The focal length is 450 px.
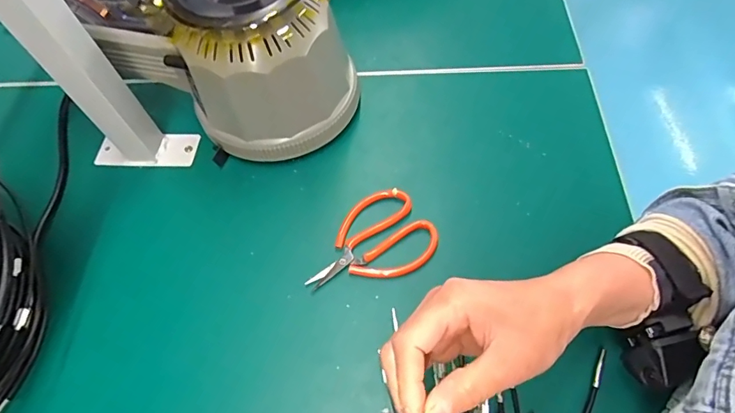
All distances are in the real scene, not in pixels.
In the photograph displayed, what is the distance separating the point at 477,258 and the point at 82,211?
366mm

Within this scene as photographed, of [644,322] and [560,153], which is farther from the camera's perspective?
[560,153]

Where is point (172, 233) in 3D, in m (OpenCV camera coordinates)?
(-0.177, 0.024, 0.423)

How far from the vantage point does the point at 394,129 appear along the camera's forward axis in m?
0.46

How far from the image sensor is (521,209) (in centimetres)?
40.2

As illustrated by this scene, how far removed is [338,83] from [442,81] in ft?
0.41

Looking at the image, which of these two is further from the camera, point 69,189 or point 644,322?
point 69,189

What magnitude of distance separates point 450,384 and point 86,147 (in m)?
0.43

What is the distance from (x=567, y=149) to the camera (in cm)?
42.3

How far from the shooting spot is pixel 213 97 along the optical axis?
1.297 ft

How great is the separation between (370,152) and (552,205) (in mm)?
178

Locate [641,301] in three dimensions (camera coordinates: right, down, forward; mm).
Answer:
(181, 62, 290)

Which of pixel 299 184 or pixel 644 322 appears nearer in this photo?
pixel 644 322

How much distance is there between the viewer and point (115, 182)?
45.3cm

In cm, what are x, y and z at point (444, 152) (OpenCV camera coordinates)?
(7.6, -5.3, 44.0)

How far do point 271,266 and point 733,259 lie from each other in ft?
1.14

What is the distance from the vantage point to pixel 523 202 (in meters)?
0.40

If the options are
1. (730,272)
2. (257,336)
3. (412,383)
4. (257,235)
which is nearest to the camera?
(412,383)

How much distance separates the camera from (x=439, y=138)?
450mm

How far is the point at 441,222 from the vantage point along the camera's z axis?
0.40 meters

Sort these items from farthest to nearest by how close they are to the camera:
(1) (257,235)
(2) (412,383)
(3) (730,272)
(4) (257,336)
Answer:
(1) (257,235)
(4) (257,336)
(3) (730,272)
(2) (412,383)

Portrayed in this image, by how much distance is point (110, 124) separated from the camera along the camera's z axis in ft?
1.35

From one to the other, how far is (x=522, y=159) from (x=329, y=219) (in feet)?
0.64
